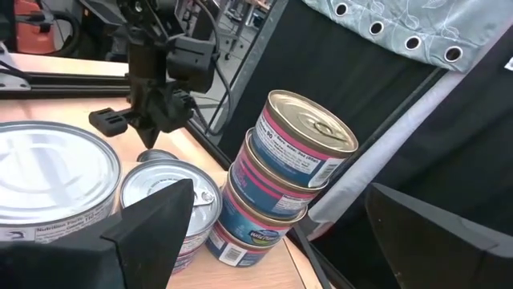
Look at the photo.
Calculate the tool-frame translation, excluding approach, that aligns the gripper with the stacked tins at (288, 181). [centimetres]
right 1.4, then down 4.2

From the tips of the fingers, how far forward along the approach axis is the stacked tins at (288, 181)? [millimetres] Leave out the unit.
86

